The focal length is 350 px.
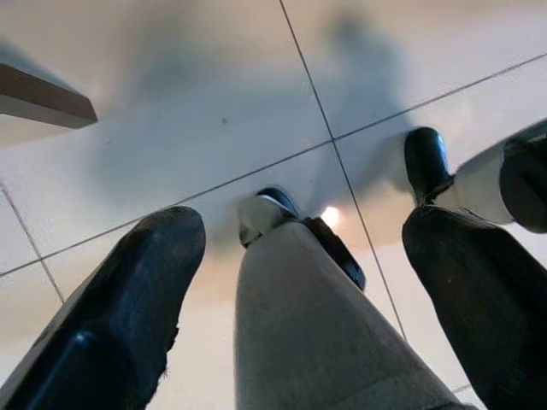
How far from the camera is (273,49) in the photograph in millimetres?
588

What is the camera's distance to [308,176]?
627mm

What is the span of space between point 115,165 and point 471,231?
609mm

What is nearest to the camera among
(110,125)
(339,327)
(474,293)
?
(474,293)

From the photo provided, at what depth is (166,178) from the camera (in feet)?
1.971

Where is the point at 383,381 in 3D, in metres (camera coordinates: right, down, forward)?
(0.030, 0.050, 0.097)

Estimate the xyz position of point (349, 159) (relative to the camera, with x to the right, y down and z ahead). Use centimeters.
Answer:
(13.0, -8.3, 63.2)

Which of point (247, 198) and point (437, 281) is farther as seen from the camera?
point (247, 198)

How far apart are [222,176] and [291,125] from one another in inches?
5.89

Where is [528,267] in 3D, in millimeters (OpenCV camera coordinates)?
(48, 12, 66)

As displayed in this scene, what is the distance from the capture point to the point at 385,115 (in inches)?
24.09

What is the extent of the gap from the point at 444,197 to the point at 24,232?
0.690 meters

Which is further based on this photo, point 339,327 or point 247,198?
point 247,198

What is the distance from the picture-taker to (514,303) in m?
0.062

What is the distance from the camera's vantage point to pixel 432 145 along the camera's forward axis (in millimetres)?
602

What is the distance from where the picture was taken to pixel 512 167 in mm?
329

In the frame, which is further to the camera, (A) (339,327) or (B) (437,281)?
(A) (339,327)

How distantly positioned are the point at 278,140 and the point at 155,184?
0.225m

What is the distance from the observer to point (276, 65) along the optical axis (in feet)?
1.943

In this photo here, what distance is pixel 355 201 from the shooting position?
2.103 feet

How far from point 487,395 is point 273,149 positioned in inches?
22.04

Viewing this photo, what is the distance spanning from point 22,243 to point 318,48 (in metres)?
0.612

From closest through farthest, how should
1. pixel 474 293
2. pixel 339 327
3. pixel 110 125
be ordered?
1. pixel 474 293
2. pixel 339 327
3. pixel 110 125
